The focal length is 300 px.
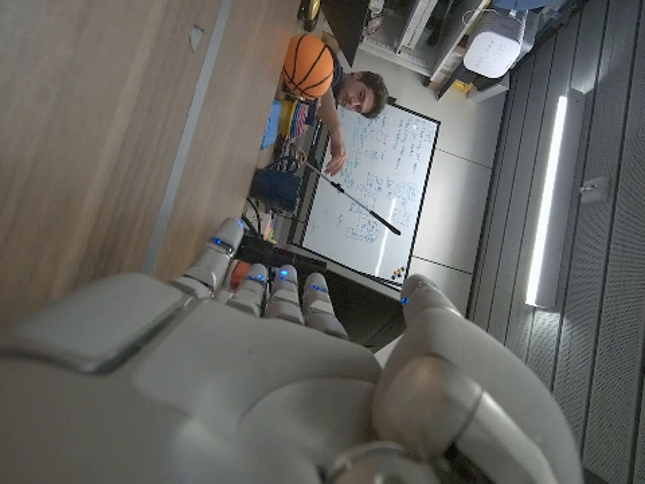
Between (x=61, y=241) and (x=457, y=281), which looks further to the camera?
(x=457, y=281)

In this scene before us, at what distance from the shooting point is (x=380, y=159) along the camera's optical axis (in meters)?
2.045

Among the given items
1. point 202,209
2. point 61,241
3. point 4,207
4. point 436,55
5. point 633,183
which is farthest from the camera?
point 436,55

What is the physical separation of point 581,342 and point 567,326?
10.2cm

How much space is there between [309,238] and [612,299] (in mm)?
1611

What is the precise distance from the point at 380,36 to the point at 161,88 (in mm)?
2362

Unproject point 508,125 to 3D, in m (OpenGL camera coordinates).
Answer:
(1.505, 0.865, -2.291)

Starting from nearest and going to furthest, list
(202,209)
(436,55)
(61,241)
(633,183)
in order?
(61,241) < (202,209) < (633,183) < (436,55)

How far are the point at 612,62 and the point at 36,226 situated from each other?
238.3 centimetres

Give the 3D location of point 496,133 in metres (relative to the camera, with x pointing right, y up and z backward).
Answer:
(1.457, 0.833, -2.378)

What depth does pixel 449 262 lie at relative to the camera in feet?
7.483

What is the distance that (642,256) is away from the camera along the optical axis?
46.07 inches

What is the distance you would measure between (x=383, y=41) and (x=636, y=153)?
1643mm

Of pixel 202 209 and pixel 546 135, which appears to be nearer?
pixel 202 209

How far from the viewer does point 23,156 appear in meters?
0.128

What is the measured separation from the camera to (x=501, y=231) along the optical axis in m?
2.087

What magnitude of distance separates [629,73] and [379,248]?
1.567 metres

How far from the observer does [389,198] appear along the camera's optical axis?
80.35 inches

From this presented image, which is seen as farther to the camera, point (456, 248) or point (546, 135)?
point (456, 248)

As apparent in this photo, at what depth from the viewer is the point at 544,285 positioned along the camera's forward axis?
61.01 inches

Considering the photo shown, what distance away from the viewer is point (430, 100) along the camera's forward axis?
2.358 meters

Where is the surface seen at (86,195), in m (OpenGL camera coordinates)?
(-0.120, 0.022, -0.166)

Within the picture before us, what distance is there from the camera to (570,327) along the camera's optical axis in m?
1.417
